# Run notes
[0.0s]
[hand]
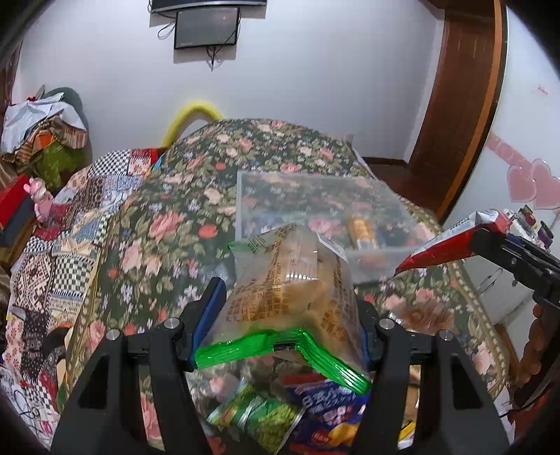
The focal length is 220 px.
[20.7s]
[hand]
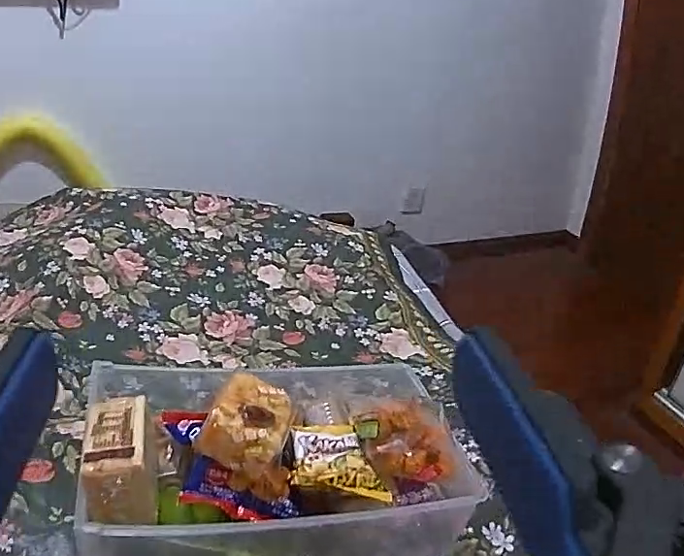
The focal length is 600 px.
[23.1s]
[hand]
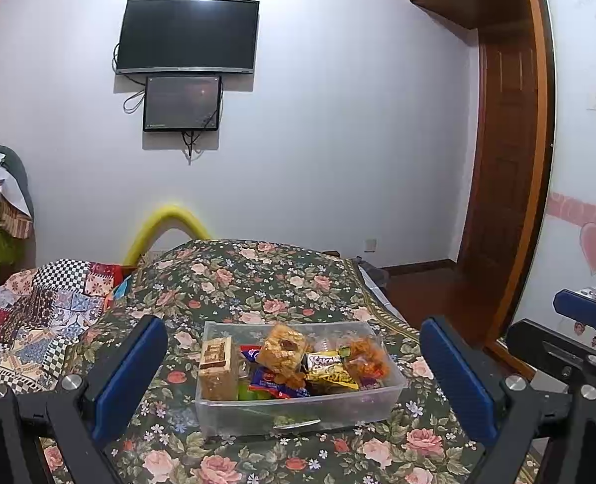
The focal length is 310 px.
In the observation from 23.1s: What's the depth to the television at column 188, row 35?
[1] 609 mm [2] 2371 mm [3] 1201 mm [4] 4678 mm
[3] 1201 mm
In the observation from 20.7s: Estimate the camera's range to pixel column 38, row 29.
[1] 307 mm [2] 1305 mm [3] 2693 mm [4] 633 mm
[2] 1305 mm
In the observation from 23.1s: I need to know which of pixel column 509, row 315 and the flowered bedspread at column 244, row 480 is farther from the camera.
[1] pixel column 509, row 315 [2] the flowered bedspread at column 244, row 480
[1] pixel column 509, row 315
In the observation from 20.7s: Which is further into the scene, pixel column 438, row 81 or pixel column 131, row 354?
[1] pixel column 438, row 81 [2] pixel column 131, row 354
[1] pixel column 438, row 81
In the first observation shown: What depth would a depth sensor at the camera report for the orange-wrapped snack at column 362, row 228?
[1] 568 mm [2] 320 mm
[2] 320 mm
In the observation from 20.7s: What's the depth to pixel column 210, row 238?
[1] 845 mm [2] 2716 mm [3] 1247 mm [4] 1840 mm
[1] 845 mm
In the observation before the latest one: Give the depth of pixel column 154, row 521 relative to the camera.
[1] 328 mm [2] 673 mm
[1] 328 mm
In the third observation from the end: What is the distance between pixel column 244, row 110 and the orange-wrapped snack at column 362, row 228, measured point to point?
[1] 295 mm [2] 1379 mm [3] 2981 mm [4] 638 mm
[2] 1379 mm
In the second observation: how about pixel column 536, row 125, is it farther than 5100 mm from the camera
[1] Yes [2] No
[2] No
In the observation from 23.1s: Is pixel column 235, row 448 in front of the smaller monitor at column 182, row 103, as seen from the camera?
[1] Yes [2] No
[1] Yes
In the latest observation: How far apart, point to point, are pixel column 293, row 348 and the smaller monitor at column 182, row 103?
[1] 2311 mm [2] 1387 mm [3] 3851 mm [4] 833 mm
[2] 1387 mm
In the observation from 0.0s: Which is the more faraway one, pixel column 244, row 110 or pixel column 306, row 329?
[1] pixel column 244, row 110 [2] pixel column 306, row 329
[1] pixel column 244, row 110
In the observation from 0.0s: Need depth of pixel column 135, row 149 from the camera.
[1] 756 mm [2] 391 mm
[1] 756 mm
